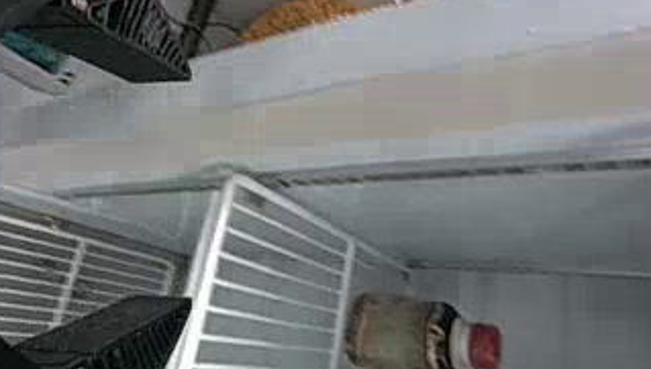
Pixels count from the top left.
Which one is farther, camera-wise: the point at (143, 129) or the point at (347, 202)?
point at (347, 202)
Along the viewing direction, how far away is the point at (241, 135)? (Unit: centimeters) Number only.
26.0
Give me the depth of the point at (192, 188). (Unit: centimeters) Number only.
37.4
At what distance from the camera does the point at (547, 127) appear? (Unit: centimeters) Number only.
19.2
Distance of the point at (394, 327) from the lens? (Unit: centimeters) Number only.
37.2
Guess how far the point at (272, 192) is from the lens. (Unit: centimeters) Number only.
32.0
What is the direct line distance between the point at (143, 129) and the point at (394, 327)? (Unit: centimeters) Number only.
24.9
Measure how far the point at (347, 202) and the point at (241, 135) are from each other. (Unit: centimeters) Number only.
10.4
